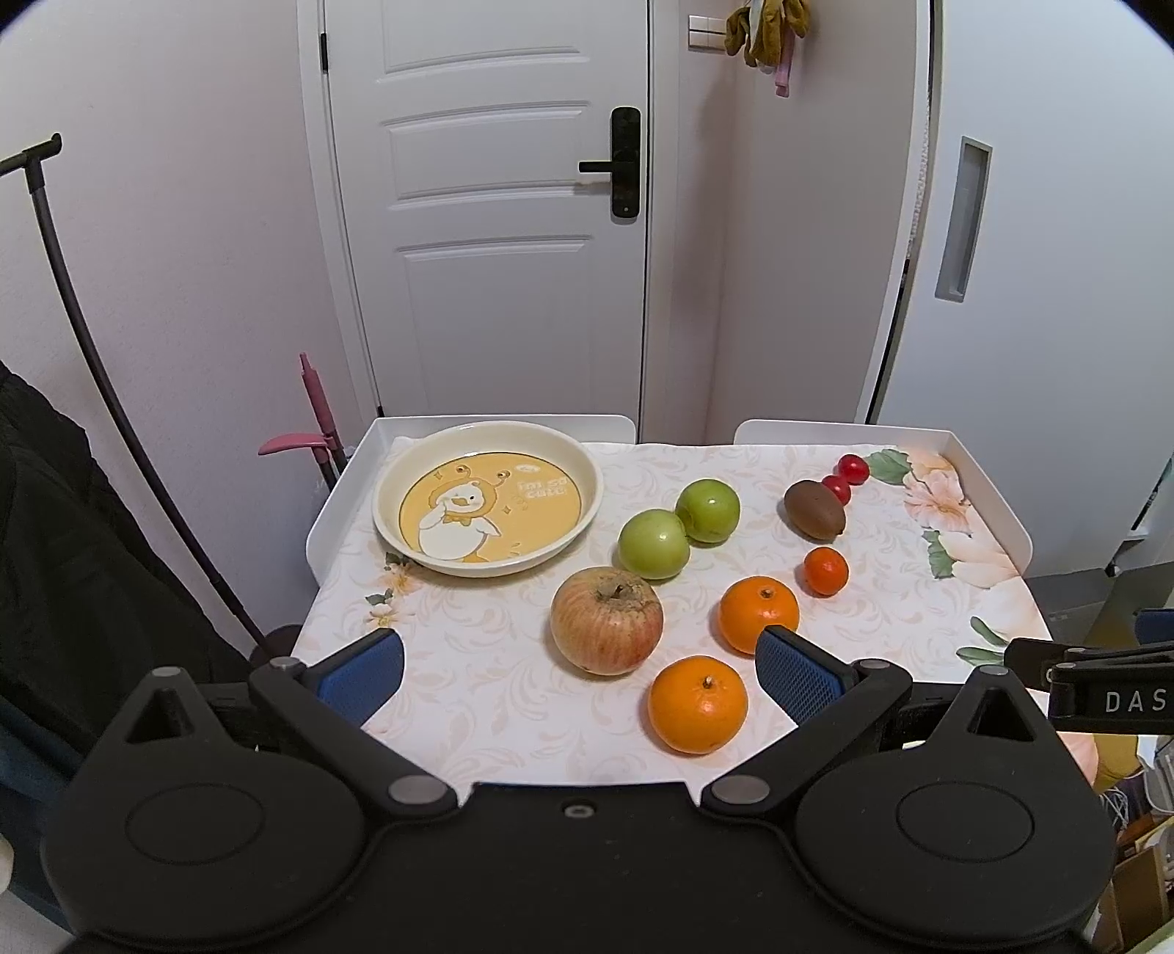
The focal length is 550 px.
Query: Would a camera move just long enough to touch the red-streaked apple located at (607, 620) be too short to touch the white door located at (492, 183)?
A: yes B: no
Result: A
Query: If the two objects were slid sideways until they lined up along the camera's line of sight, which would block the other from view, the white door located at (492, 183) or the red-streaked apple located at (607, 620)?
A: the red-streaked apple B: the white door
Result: A
